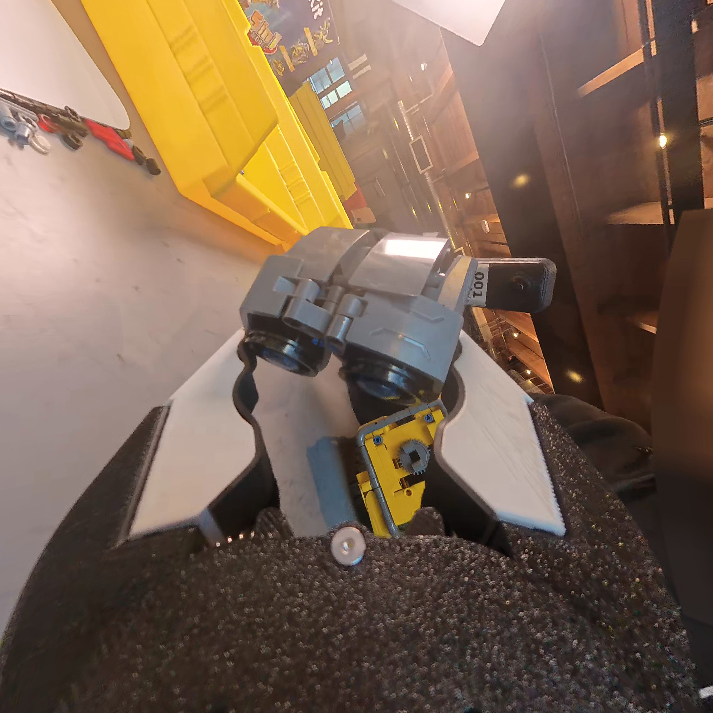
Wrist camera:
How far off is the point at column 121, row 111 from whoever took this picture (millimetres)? I'd estimate 214 millimetres.
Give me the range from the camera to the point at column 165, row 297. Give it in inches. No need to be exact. It's roughly 7 inches from the lens.
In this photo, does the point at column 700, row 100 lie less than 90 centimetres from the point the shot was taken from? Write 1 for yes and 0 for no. 0
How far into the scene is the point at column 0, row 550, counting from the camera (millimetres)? 79 millimetres, roughly.
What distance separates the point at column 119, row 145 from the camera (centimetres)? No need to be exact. 19 centimetres or so.
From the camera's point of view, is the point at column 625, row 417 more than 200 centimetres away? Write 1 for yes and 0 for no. 1
